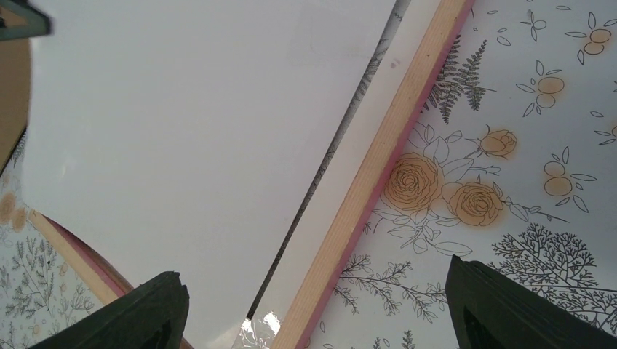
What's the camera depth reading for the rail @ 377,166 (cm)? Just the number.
19.9
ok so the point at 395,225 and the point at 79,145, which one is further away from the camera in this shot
point at 79,145
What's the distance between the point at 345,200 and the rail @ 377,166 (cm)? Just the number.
3.0
